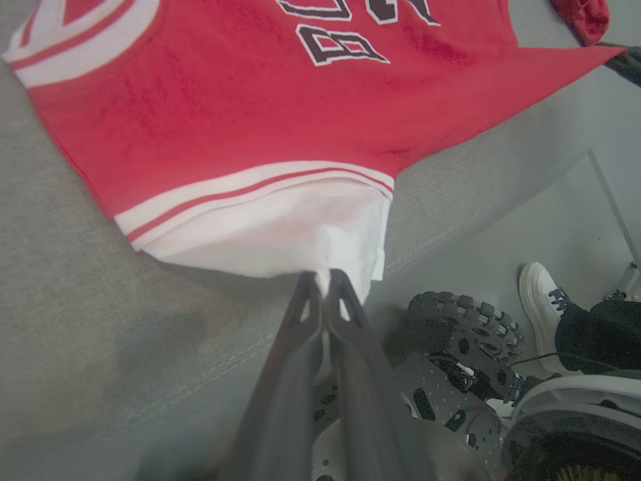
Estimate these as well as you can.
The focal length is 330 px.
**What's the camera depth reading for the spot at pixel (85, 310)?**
140 mm

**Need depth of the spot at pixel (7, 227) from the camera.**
130 mm

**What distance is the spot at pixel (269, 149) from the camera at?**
182 mm

